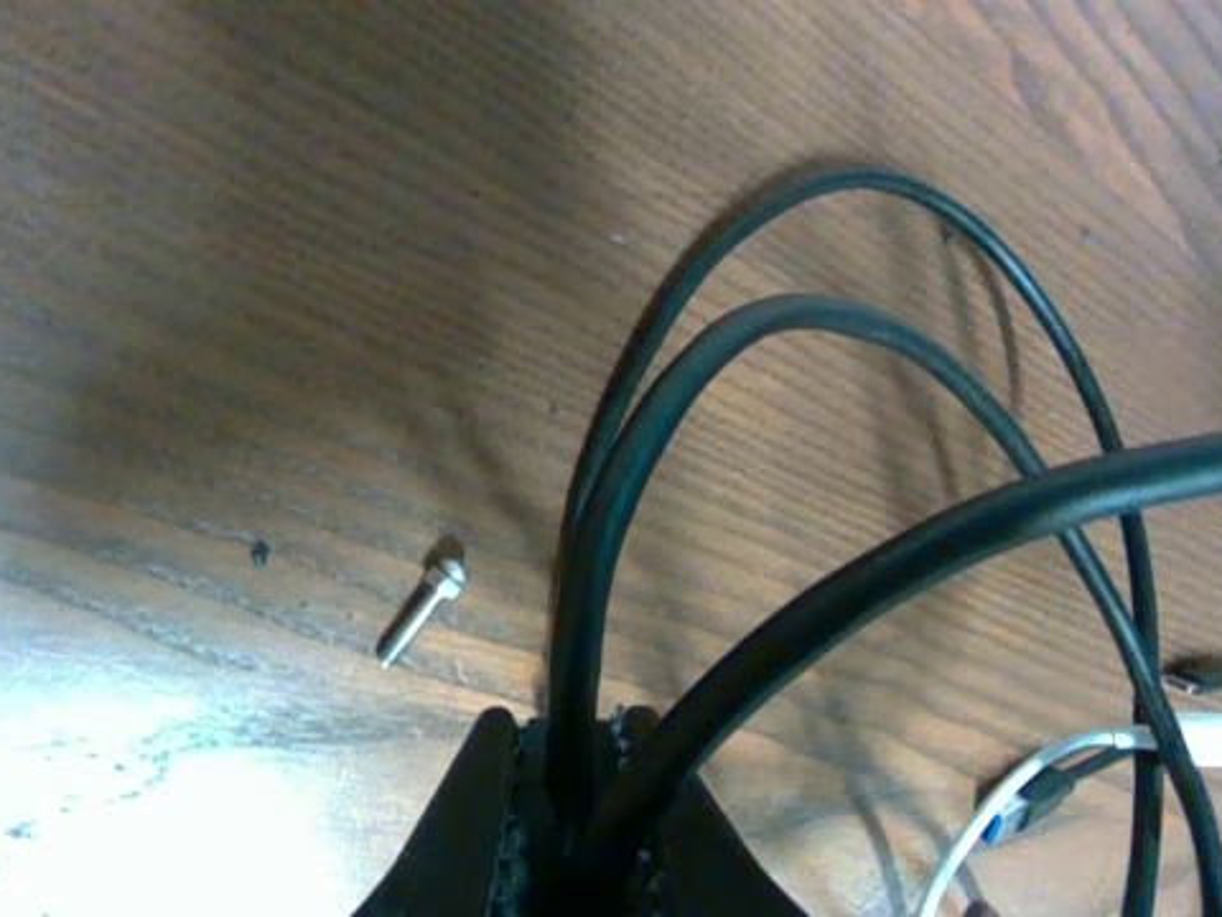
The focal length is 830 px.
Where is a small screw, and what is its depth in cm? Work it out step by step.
Pixel: (439, 589)
Endpoints: (377, 649), (461, 564)
Span in the image = √((461 − 377)² + (649 − 564)²) = 120 px
Actual span ≈ 2.2 cm
Distance from the camera = focal length × actual span / span in the image = 830 × 2.2 / 120 = 15.2 cm
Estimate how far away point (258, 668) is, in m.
0.14
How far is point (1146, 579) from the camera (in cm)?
24.5
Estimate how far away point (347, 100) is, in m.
0.14
